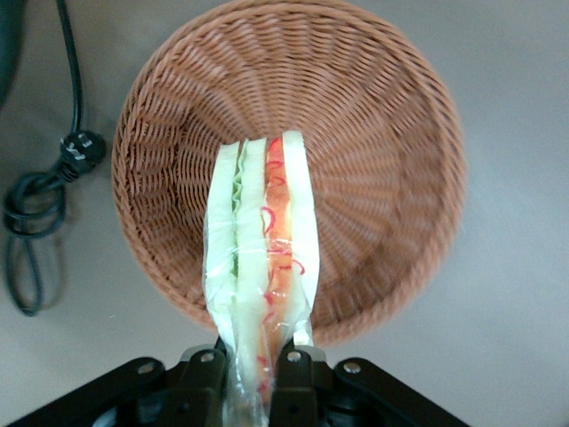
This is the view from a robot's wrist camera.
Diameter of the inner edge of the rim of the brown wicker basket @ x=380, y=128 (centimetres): 27.4
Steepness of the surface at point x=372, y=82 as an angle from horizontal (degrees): 60
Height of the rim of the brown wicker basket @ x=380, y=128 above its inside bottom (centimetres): 4.3
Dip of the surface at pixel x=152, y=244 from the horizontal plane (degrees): 58
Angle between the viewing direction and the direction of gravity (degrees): 12
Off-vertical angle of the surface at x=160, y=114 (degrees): 29
